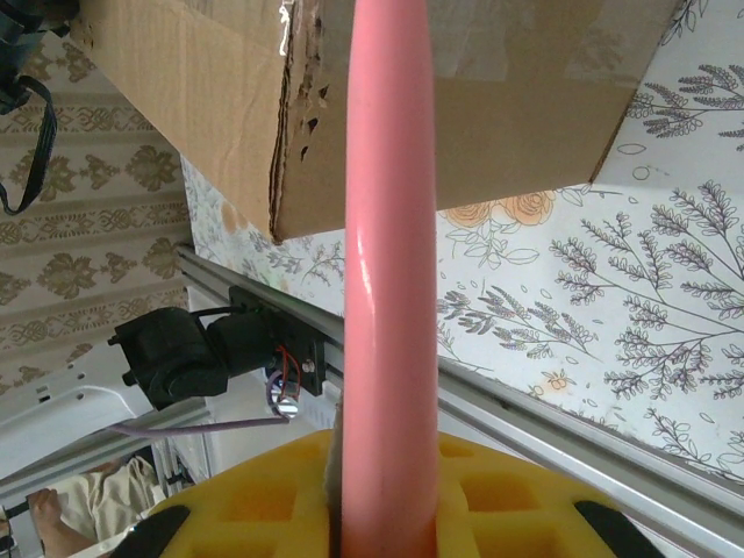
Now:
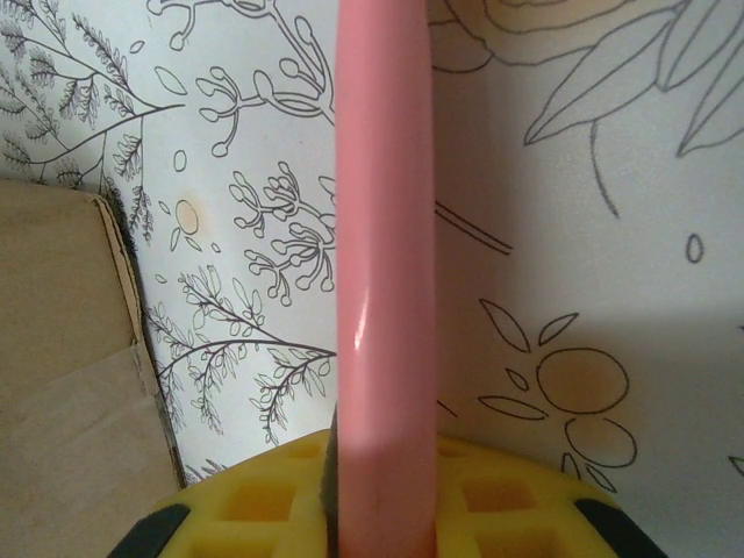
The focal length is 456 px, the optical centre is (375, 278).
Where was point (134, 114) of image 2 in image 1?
out of view
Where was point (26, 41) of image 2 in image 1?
out of view
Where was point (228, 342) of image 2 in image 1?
out of view
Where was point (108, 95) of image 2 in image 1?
out of view
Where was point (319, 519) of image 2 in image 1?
on the gripper
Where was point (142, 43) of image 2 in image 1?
out of view
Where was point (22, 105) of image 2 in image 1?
out of view
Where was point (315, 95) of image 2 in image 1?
out of view
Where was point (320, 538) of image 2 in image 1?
on the gripper
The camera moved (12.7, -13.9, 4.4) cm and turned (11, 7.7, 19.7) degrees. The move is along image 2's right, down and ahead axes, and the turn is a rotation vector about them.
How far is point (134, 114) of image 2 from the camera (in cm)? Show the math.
In image 1: out of view, so can't triangulate
Depth ≈ 11.1 cm
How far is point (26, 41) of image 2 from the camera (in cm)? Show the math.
In image 1: out of view, so can't triangulate
Depth ≈ 13.2 cm
